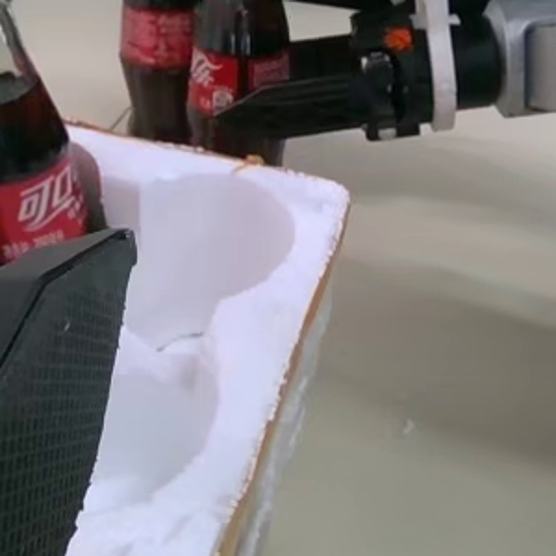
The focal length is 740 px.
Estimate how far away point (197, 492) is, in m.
0.18
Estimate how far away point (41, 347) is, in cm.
7.1
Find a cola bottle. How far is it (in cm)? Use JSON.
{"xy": [241, 34], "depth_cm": 34.8}
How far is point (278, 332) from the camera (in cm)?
22.2
